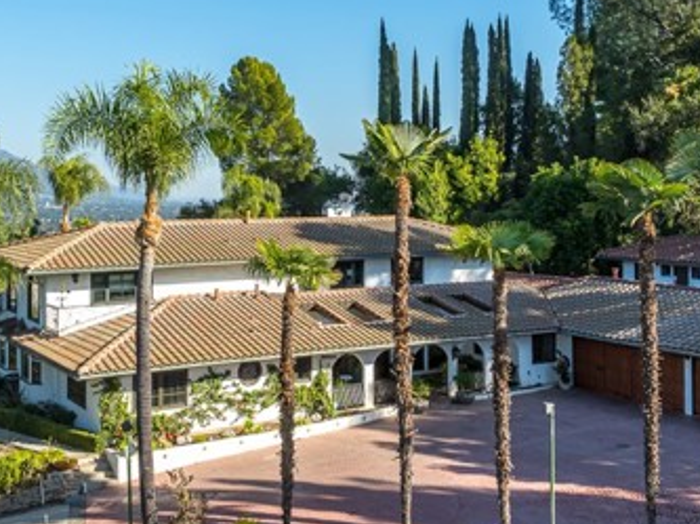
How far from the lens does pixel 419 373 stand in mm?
31915

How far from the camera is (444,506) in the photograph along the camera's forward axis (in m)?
20.1

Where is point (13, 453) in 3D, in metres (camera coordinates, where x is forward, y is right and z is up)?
(21.76, -9.44, -5.37)

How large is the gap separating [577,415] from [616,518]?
9370 millimetres

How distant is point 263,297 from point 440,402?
7615 millimetres

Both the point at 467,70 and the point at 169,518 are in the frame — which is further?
the point at 467,70

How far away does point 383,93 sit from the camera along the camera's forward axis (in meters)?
74.4

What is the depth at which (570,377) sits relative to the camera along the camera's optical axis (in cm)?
3273

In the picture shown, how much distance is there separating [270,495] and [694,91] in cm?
3428

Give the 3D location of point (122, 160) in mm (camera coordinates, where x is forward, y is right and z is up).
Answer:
(15003, -4438, 1966)

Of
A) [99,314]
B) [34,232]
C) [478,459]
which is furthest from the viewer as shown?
[34,232]

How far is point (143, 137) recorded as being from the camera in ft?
48.5

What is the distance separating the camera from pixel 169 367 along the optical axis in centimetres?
2419

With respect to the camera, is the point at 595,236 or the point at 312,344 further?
the point at 595,236

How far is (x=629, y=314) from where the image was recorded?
105 ft

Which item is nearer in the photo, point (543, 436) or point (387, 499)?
point (387, 499)

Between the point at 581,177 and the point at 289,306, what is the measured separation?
1392 inches

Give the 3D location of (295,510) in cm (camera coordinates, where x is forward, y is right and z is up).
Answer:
(1959, -137, -594)

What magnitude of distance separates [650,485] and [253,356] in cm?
1325

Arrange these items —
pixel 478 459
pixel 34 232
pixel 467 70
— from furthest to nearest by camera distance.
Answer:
1. pixel 467 70
2. pixel 34 232
3. pixel 478 459

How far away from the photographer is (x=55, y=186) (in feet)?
128

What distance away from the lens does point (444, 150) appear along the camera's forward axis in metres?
63.1

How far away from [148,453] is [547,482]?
11297mm
